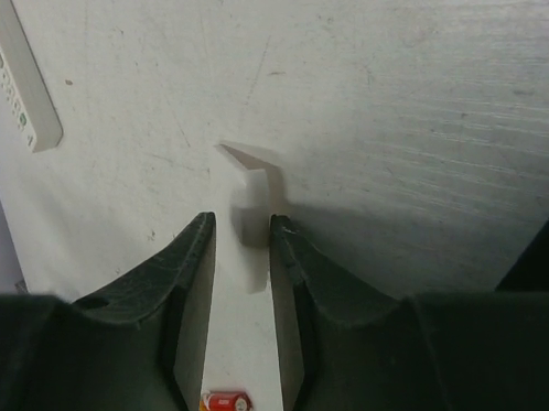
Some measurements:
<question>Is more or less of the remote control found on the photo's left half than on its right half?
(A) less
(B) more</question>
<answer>B</answer>
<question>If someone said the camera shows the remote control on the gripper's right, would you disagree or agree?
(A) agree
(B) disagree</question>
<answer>B</answer>
